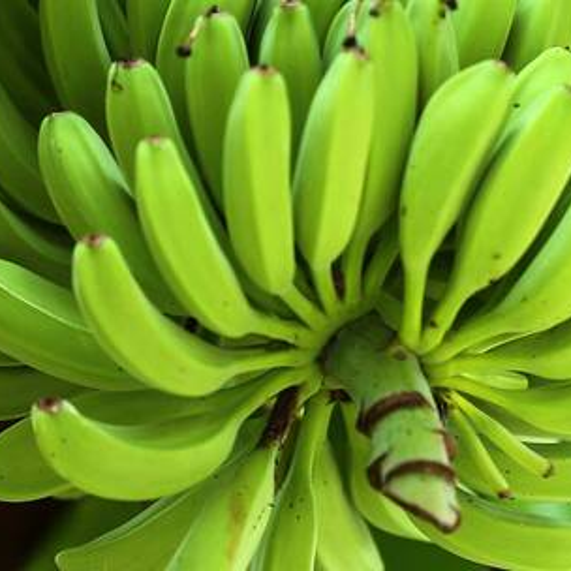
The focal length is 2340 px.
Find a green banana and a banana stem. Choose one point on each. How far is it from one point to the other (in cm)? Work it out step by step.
Green banana: pixel (447, 171), depth ≈ 113.5 cm
Banana stem: pixel (397, 421), depth ≈ 111.2 cm
Difference across the image ≈ 12.2 cm
Depth difference = 113.5 - 111.2 = 2.3 cm
Distance = √(difference across the image² + depth difference²) = √(12.2² + 2.3²) = 12.4 cm
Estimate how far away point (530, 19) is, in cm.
123.1
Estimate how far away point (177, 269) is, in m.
1.108
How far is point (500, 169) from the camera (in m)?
1.140
